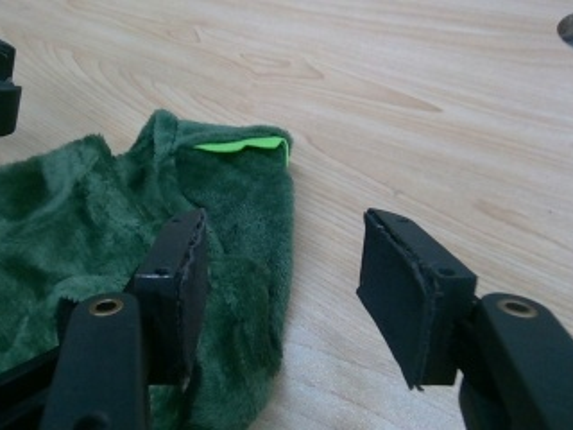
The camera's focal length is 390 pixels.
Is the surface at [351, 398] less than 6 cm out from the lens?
no
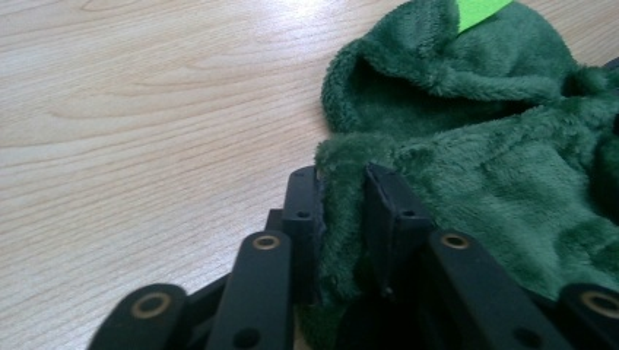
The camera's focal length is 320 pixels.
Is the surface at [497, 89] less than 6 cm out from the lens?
no
